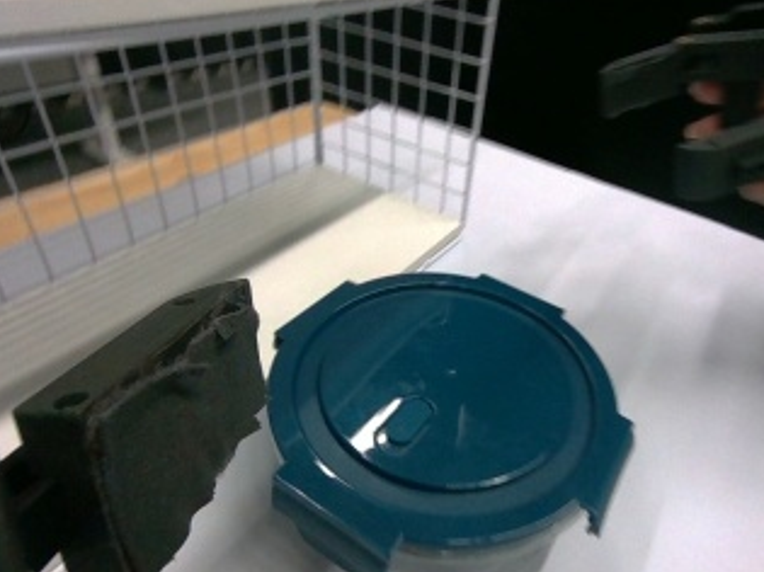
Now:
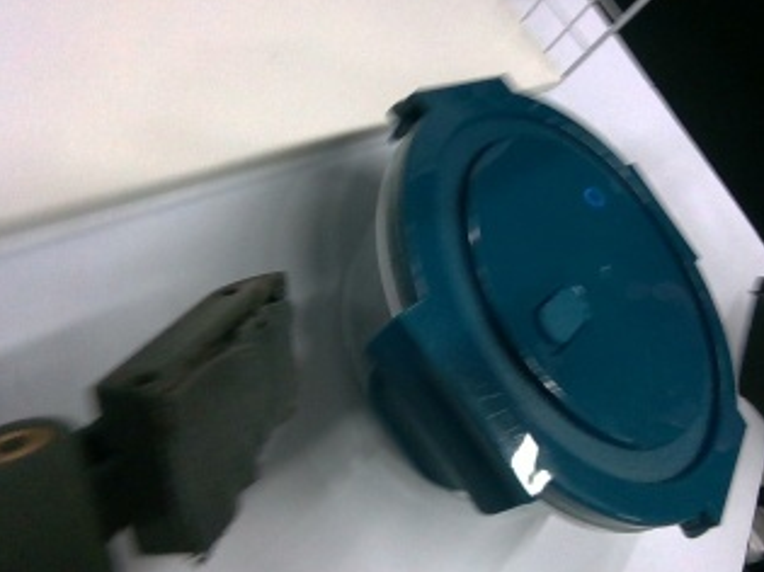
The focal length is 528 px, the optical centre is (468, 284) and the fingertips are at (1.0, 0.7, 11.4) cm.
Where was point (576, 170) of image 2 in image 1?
[419, 308]
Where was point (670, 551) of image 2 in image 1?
[694, 535]
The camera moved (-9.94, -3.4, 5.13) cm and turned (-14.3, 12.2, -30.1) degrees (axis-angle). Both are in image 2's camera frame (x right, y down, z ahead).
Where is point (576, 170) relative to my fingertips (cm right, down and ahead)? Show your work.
In image 1: (419, 308)
Lens distortion: small
Corrected for the turn = (419, 308) rotated by (14.3, -12.2, 30.1) degrees = (333, 118)
Parallax in x = 333 - 576 = -243 px
Pixels from centre = 333 - 468 = -135 px
Depth = (focal length · move right - pixels from centre · move ahead) / parallax = (528 · (-9.94) - (-135) · 5.13) / (-243) = (-5248.32 - (-692.55)) / (-243) = -4555.77 / (-243) = 18.7 cm
Right of the camera = (x - centre x) · depth / focal length = (576 - 468) · 18.7 / 528 = 3.8 cm
Down from the camera = (y - centre y) · depth / focal length = (170 - 284) · 18.7 / 528 = -4.0 cm
Offset = (right, down, depth) - fingertips = (3.8, -4.0, 18.7) - (1.0, 0.7, 11.4) = (2.8, -4.7, 7.3) cm
Between the fingers? no
